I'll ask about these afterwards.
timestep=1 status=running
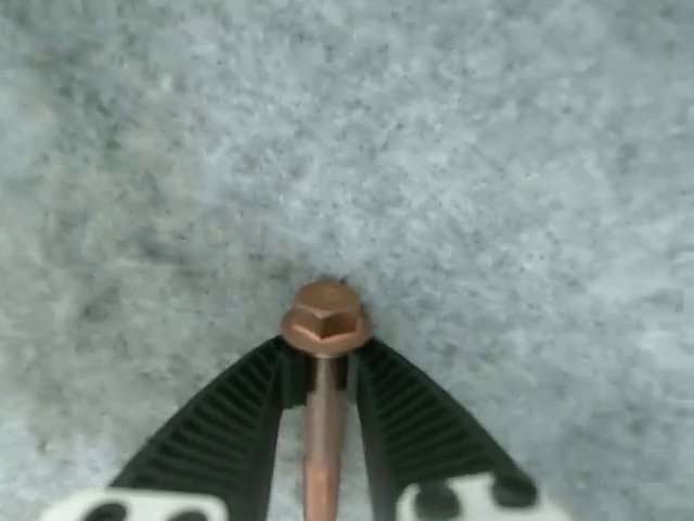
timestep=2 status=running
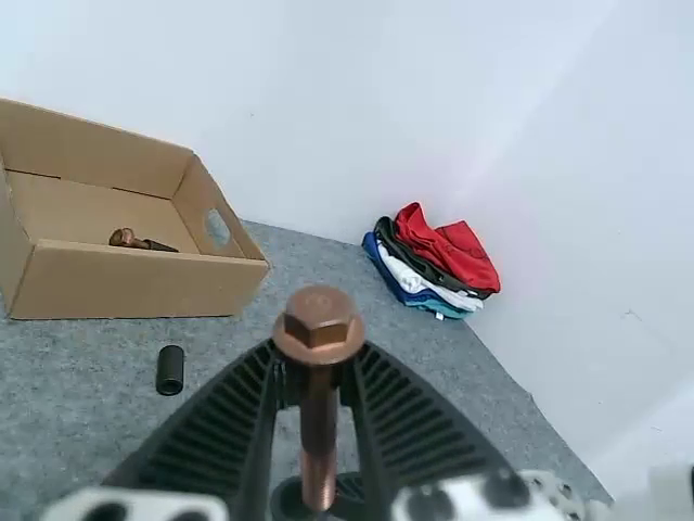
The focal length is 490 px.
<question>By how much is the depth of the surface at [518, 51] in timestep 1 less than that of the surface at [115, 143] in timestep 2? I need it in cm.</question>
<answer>38.4</answer>
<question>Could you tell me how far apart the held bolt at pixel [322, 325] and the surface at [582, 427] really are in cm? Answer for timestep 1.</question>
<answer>7.2</answer>
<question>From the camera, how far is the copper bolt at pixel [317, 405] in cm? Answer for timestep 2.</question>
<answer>12.7</answer>
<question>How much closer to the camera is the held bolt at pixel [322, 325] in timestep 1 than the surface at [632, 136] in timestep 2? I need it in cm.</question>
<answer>54.4</answer>
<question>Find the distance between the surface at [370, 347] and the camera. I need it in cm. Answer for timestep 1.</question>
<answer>11.6</answer>
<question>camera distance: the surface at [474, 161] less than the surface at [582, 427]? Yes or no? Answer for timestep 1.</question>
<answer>Yes</answer>
